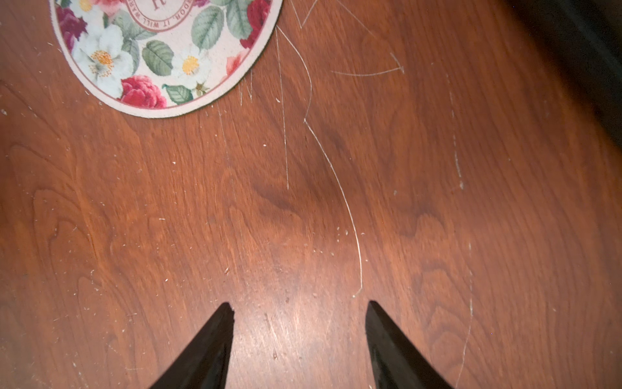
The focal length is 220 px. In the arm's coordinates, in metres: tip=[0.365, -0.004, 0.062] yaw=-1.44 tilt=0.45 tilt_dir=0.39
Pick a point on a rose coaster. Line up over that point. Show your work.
Rose coaster: pixel (158, 55)
Where the gripper would land: (312, 269)
Offset right in the image ≈ -0.109 m
Offset up in the image ≈ 0.136 m
Image right, in the arm's axes = (cos(yaw), sin(yaw)) = (cos(-1.44), sin(-1.44)) = (0.130, -0.991)
Image up, in the arm's axes = (-sin(yaw), cos(yaw)) = (0.991, 0.130)
Move = offset right × image right + offset up × image up = -0.109 × (0.130, -0.991) + 0.136 × (0.991, 0.130) = (0.121, 0.126) m
Goal = tip + move = (0.365, -0.004) + (0.121, 0.126) = (0.486, 0.122) m
Length of the move = √(0.121² + 0.126²) = 0.175 m
Lined up already (within 0.02 m)? 0.175 ≥ 0.02, so no
